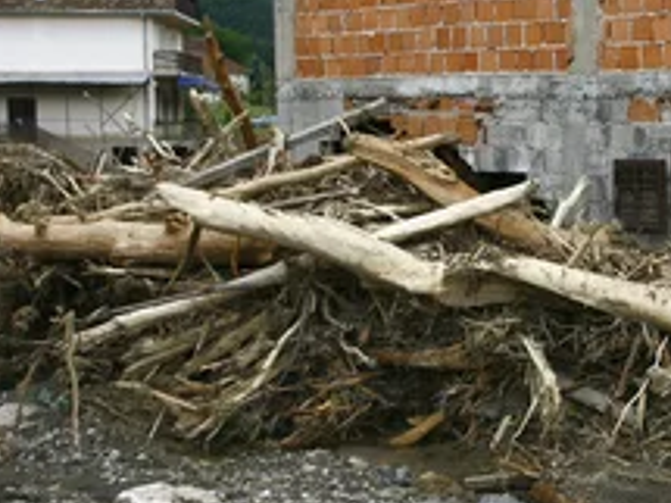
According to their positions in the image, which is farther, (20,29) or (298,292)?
(20,29)

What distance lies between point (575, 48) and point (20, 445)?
15.6 feet

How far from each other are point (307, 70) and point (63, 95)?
30482 mm

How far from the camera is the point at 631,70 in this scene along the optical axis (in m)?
7.75

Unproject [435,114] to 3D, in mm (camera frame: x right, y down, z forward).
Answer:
(862, -1176, 9164)

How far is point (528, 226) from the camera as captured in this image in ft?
19.3

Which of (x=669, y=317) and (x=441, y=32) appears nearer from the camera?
(x=669, y=317)

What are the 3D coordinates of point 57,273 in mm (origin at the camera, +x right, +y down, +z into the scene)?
(-1581, 119, 6742)

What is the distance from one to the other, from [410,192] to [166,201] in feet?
4.59

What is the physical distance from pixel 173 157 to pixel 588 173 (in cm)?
306

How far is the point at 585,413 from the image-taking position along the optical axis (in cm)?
520

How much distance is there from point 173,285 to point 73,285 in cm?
79

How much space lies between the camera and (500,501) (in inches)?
180

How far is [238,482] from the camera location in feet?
16.8

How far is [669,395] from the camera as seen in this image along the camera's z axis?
196 inches

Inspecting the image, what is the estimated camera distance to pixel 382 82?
31.5ft

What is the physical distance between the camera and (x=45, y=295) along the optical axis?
22.5 ft

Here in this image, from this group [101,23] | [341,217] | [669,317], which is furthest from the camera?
[101,23]

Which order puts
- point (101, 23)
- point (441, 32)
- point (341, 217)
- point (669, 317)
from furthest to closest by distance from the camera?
point (101, 23), point (441, 32), point (341, 217), point (669, 317)

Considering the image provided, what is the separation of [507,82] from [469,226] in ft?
9.78

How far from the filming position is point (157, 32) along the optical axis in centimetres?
4032

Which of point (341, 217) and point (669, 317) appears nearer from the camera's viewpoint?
point (669, 317)

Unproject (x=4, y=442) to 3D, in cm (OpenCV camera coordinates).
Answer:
(-167, 98, 606)
